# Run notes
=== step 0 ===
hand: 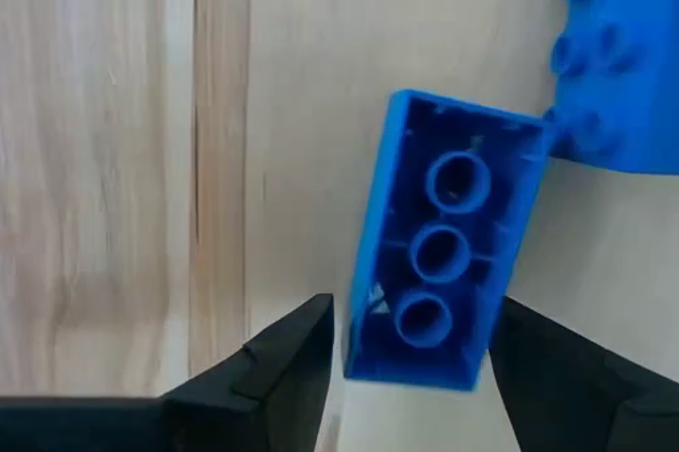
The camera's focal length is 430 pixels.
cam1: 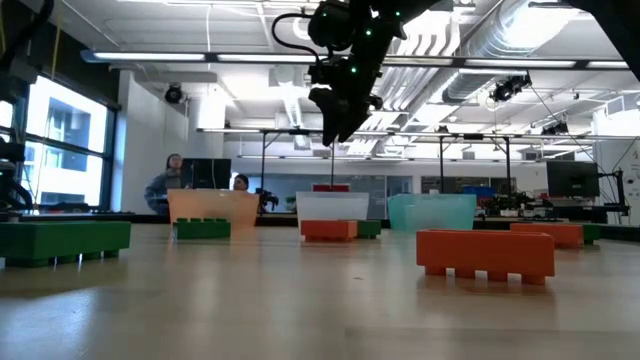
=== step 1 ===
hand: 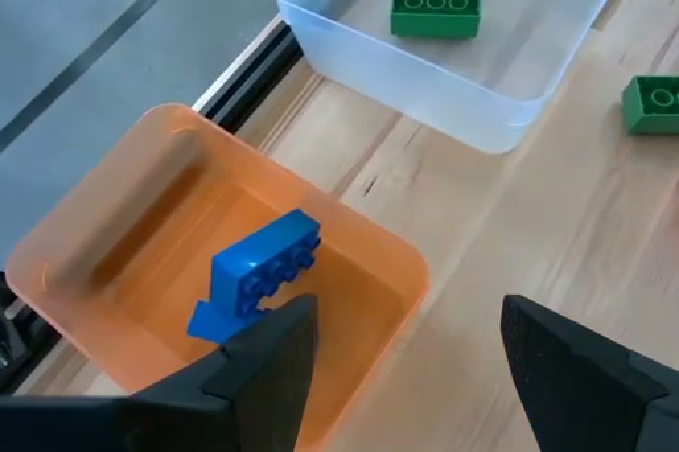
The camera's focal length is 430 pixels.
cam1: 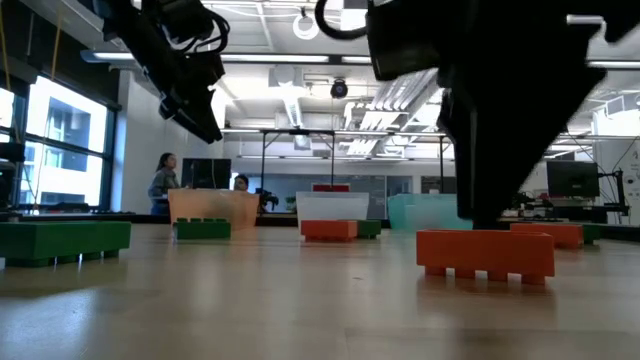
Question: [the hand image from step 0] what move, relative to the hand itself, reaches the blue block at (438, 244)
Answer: The blue block at (438, 244) is 0.3 cm right, 2.2 cm up and 0.6 cm back.

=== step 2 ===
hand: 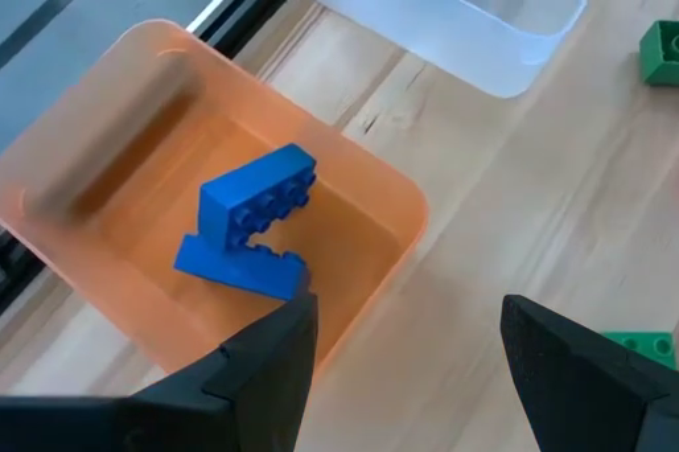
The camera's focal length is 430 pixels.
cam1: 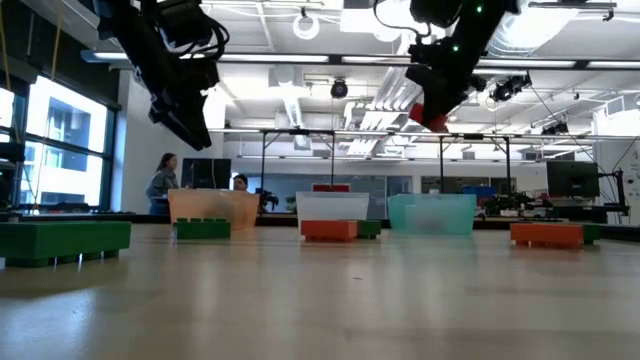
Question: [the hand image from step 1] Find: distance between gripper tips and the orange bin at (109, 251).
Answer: The orange bin at (109, 251) is 23.9 cm away.

